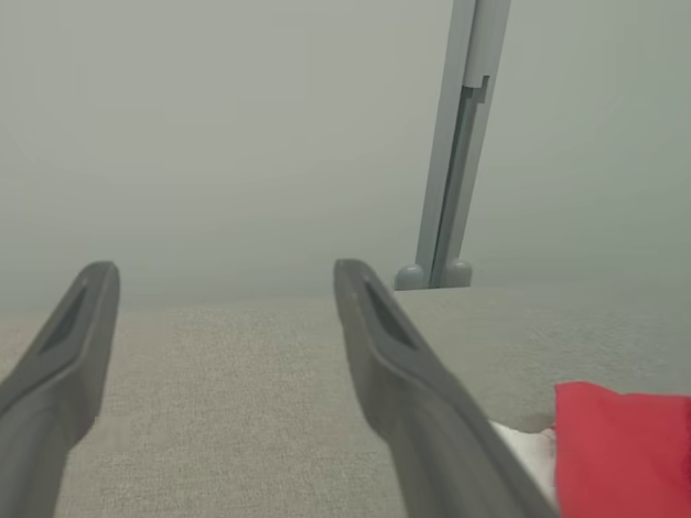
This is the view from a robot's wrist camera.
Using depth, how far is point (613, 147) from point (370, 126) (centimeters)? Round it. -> 36 cm
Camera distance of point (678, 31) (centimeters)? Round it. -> 77 cm
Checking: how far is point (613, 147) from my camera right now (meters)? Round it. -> 0.82 m
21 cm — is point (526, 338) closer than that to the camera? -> No
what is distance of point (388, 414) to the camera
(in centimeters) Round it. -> 8 cm
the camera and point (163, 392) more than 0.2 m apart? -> Yes
